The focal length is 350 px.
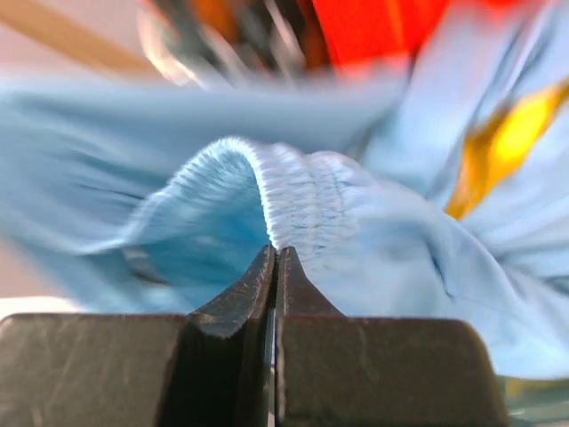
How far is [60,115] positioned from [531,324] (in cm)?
34.0

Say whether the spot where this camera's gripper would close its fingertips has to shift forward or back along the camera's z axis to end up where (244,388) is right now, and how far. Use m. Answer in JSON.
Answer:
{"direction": "back", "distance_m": 0.089}

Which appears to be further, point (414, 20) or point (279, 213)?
point (414, 20)

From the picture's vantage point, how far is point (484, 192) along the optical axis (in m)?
0.286

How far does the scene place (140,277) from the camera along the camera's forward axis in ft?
0.682

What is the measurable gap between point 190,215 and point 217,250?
29mm

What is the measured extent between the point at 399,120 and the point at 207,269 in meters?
0.201

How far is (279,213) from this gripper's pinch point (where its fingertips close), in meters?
0.018

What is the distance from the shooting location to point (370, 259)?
0.715 feet

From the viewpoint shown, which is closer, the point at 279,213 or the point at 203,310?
the point at 203,310

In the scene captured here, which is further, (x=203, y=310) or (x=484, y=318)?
(x=484, y=318)

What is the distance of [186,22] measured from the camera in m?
0.199

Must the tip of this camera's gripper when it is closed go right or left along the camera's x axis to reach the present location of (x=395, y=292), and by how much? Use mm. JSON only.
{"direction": "right", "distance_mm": 72}

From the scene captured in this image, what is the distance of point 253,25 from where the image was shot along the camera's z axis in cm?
21.4

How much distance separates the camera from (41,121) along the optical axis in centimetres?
18.6

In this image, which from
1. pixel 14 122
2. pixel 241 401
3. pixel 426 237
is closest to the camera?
pixel 241 401

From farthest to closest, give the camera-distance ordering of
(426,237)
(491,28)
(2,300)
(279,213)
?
(2,300), (491,28), (426,237), (279,213)

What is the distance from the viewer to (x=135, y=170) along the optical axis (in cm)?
21.7

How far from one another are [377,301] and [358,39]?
0.183 meters

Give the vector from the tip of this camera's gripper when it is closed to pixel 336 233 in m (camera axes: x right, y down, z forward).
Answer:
(0.030, -0.006, 0.046)

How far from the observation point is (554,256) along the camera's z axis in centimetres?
26.8

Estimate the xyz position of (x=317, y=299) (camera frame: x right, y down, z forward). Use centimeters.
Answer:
(0.7, 2.2, 8.8)

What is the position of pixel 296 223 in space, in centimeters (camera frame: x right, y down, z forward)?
(0.2, 0.6, 16.0)

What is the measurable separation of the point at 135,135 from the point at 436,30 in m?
0.237

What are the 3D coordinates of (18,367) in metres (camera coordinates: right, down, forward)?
(-0.024, 0.014, 0.031)

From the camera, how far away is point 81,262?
0.654 feet

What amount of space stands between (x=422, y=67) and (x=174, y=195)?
0.743 feet
